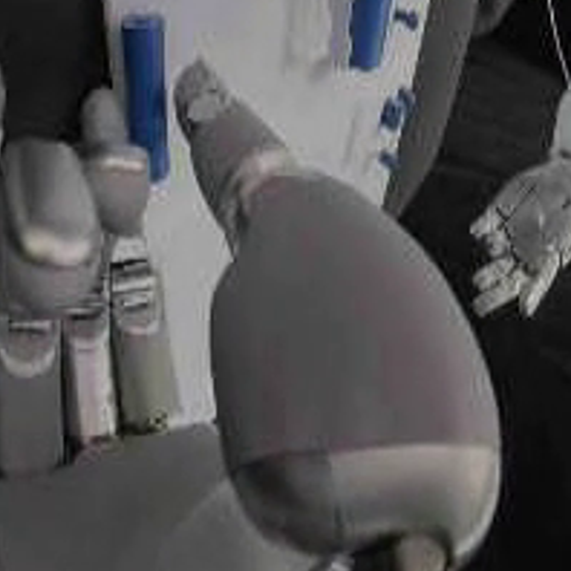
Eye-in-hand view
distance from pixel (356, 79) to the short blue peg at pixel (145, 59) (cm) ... 22.0
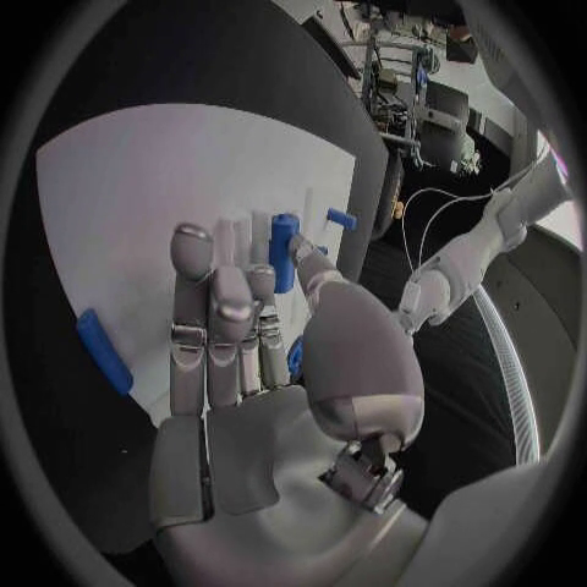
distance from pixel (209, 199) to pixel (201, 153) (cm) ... 2.9
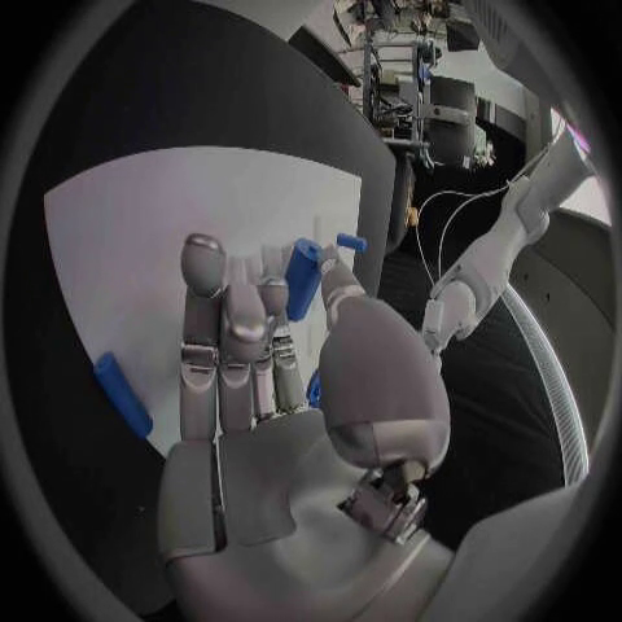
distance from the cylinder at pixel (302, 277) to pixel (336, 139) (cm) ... 18.1
